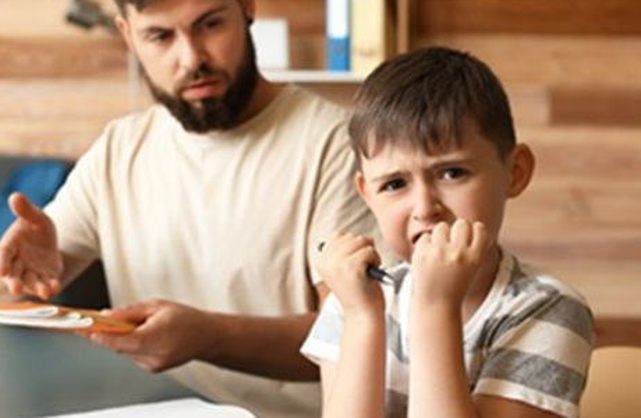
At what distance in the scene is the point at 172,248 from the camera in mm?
2146

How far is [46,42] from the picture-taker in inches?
203

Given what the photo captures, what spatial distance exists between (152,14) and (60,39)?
3199 millimetres

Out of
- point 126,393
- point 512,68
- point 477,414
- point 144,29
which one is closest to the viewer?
point 477,414

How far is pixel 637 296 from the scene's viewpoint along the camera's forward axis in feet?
16.0

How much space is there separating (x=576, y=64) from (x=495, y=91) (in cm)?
347

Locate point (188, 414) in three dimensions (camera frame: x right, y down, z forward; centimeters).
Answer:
(-15, 24, 149)

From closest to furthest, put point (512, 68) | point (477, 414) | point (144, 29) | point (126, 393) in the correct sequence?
point (477, 414), point (126, 393), point (144, 29), point (512, 68)

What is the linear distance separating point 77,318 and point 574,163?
3516 millimetres

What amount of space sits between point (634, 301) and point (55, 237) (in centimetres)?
327

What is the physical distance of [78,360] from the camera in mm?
1788

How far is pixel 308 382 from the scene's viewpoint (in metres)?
2.01

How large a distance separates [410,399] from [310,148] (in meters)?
0.87

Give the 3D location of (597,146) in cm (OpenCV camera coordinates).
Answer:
(105, -24, 487)

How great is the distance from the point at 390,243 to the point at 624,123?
11.8ft

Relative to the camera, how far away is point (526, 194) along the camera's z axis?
4857 millimetres

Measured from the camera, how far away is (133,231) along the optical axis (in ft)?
7.17

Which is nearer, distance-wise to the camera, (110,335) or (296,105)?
(110,335)

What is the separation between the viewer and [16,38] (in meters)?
5.18

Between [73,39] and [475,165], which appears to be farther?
[73,39]

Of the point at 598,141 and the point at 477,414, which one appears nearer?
the point at 477,414

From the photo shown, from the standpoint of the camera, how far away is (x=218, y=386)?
2.07m

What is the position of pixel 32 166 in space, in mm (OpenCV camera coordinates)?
(-1091, -161, 4872)
